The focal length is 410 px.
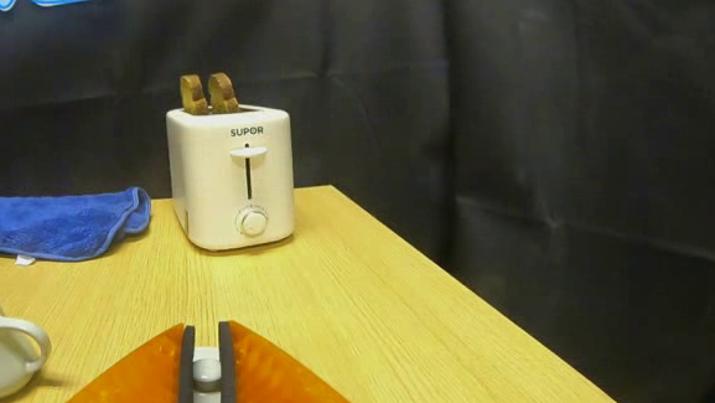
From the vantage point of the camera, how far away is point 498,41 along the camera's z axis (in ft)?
1.777

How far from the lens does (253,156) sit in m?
0.405

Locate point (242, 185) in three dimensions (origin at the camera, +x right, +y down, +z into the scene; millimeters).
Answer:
(-124, -19, 413)

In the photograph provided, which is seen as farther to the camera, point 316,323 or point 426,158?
point 426,158

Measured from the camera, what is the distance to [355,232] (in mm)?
500

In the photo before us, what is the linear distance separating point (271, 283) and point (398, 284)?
4.73 inches

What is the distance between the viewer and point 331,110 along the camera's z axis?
71.2 cm

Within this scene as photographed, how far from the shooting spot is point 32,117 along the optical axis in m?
0.463

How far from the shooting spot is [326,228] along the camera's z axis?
20.28 inches

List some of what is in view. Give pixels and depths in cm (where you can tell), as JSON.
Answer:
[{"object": "table", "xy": [390, 321], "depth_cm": 30.8}, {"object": "small teapot lid", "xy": [206, 372]}, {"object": "white toaster", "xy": [228, 179], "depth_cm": 40.4}, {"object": "blue cloth", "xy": [37, 222], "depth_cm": 36.6}]

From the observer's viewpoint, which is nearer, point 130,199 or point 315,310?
point 315,310

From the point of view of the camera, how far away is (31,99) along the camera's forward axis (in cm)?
45.3

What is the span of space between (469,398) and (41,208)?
1.828ft

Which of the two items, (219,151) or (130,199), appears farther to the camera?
(130,199)

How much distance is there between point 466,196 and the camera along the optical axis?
25.03 inches

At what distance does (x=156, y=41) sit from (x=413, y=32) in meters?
0.437

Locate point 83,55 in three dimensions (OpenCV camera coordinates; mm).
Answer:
(-417, -266, 473)

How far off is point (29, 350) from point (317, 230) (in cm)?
38.0
